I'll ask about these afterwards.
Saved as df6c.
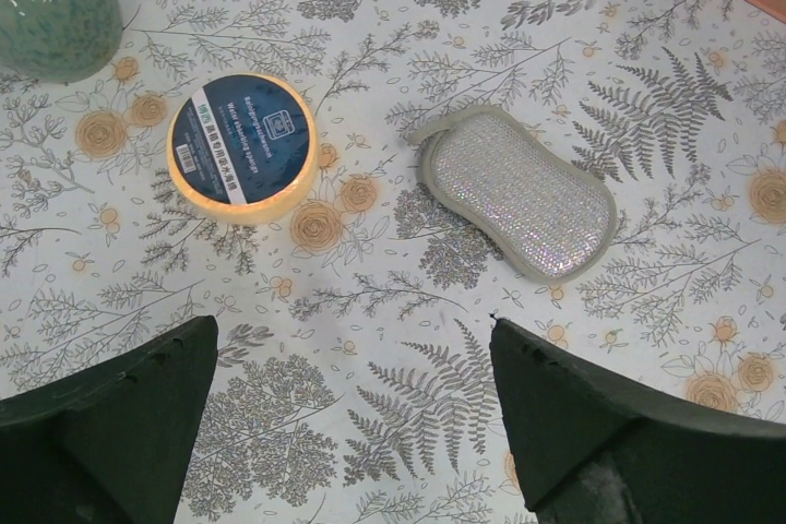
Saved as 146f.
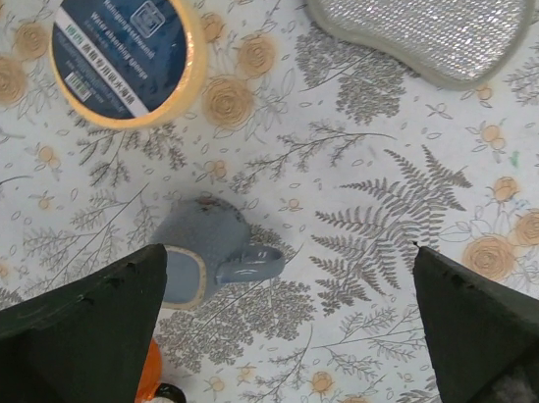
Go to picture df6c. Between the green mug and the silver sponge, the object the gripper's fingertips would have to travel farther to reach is the green mug.
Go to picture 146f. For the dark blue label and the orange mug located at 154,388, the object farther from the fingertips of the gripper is the orange mug.
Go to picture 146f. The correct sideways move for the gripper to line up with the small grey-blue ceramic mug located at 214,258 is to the left.
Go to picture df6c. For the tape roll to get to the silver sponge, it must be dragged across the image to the right.
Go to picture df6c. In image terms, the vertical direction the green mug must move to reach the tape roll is down.
